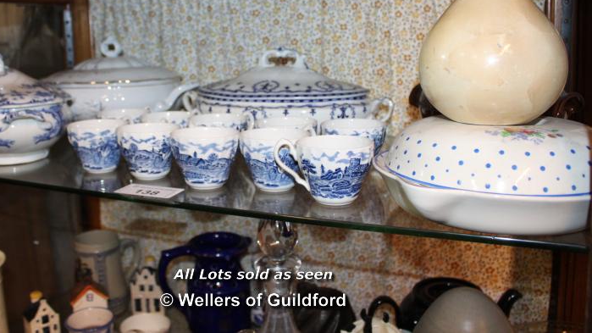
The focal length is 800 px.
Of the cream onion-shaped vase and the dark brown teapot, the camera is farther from the dark brown teapot.
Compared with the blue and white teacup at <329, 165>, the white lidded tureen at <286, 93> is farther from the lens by 17.3 centimeters.
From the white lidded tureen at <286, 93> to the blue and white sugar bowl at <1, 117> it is 39.1 centimeters.
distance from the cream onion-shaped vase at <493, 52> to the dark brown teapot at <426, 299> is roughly 38.8 centimeters
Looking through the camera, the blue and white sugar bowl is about 109.3 centimeters away.
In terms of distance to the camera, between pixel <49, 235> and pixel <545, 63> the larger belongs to pixel <49, 235>.
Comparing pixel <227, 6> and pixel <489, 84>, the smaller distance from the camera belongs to pixel <489, 84>.
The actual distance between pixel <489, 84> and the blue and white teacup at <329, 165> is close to 20.0 centimeters.
